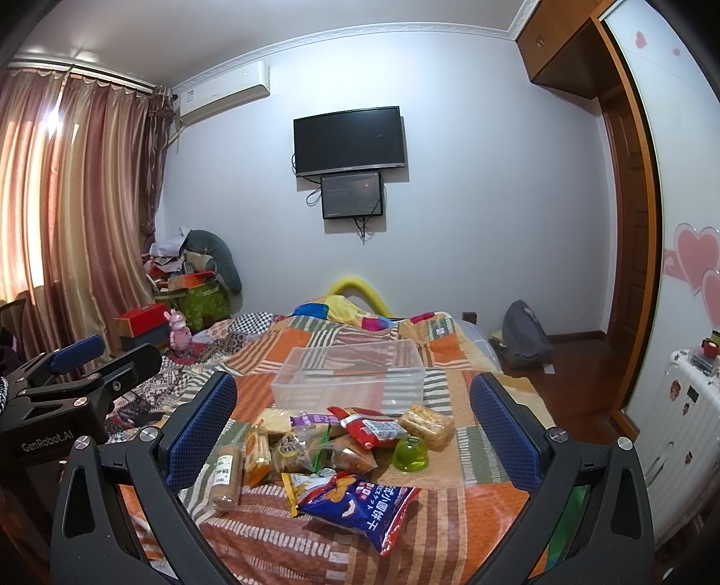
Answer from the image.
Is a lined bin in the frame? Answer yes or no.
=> No
Estimate depth: the green dome-shaped jelly cup. In cm, please.
=> 31 centimetres
